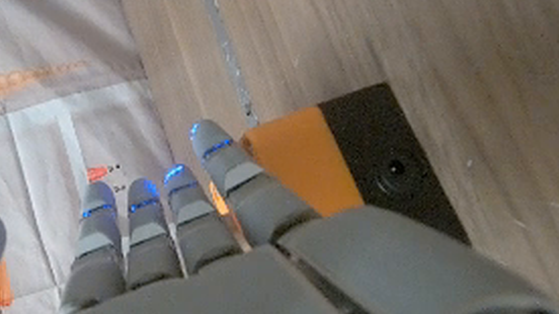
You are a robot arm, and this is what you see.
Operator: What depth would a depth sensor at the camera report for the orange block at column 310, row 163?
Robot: 7.2 in
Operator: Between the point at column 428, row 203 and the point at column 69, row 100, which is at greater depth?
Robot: the point at column 69, row 100
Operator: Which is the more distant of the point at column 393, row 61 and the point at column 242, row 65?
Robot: the point at column 242, row 65
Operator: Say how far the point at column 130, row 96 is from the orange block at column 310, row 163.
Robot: 16.9 in
